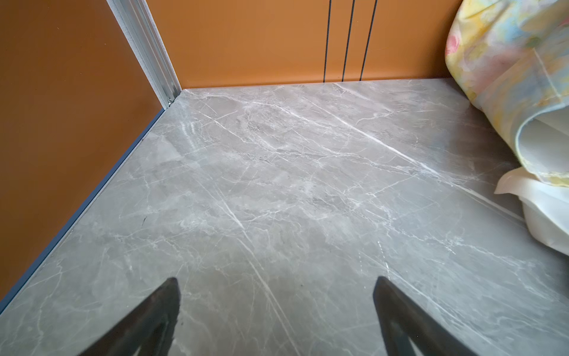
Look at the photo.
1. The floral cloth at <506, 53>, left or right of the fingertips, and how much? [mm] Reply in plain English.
The horizontal offset in the image from the tool tip to the floral cloth at <506, 53> is 300 millimeters to the right.
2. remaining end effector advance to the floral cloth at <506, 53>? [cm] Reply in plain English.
Along the gripper's pointing direction, the floral cloth at <506, 53> lies ahead of the fingertips by 23.1 centimeters.
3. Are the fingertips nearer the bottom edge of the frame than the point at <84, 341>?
No.
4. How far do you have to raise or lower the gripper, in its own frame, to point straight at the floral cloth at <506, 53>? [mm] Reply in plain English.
For the arm to point straight at the floral cloth at <506, 53>, its up/down shift in gripper coordinates is 103 millimeters up.
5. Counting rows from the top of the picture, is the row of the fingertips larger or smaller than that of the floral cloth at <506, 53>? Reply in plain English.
The row number is larger for the fingertips.
